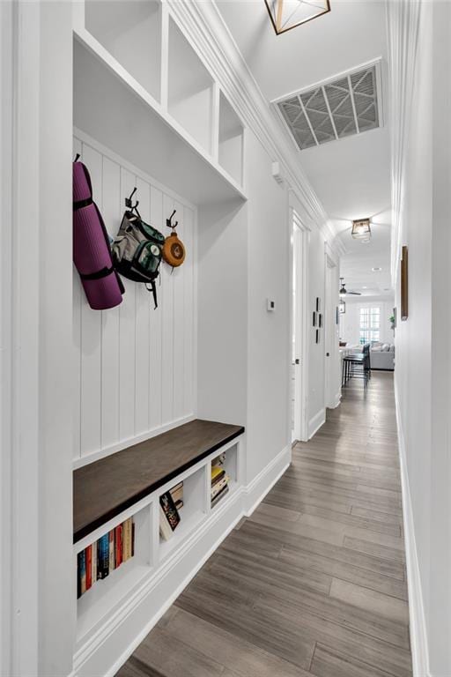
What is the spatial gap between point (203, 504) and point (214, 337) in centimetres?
101

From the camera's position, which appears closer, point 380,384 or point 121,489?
point 121,489

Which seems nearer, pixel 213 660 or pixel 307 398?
pixel 213 660

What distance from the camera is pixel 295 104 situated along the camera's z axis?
7.23 ft

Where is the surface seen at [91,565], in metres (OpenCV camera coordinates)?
(-0.50, 0.84, 1.20)

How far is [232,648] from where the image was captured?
123 centimetres

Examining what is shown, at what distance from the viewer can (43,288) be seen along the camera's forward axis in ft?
2.79

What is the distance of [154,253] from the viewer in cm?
166

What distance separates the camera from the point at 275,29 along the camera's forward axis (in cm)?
157

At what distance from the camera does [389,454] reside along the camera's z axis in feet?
10.7

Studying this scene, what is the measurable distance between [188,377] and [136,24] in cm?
181

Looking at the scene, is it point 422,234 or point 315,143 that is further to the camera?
point 315,143

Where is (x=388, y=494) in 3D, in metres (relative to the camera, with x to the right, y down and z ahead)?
(1.23, 1.17, 2.44)

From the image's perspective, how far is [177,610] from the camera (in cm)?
140

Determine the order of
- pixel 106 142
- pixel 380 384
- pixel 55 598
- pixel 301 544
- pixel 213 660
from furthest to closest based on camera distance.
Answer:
pixel 380 384, pixel 301 544, pixel 106 142, pixel 213 660, pixel 55 598

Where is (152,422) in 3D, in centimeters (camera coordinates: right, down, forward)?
(-42, 49, 187)

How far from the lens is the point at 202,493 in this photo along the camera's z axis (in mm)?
1777

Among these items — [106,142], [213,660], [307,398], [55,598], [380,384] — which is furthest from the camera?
[380,384]

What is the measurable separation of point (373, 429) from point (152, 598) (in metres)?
3.49

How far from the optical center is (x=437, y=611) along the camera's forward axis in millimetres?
901

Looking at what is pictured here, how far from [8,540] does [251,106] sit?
247 centimetres

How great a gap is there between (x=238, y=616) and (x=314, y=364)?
9.49 ft

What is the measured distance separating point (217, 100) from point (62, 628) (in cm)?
228
